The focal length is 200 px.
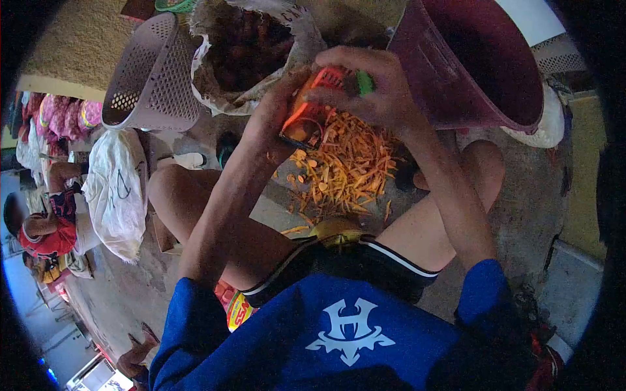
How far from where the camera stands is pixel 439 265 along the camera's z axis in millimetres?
311

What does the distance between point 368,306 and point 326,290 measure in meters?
0.07

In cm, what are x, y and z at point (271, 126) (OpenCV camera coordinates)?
(-3.9, -7.9, 21.8)

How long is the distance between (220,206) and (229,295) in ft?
2.13

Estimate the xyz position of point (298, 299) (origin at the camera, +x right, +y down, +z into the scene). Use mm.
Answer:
(-9, 137, 243)

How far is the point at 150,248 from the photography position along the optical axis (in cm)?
89.9

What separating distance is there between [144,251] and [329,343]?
1.21 metres

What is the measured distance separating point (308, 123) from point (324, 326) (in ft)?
0.84

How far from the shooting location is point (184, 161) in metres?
0.81

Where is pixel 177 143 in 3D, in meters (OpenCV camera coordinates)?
(-0.615, -0.255, 0.803)

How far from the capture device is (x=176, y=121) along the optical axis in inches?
25.07

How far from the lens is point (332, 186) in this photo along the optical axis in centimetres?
76.8

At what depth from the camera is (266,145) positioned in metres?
0.23

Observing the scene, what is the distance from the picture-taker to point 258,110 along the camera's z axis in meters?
0.21

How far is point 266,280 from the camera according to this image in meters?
0.36

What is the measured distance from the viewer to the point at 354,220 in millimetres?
786

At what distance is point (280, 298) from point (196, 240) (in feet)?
0.46

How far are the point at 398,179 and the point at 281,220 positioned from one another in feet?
1.65
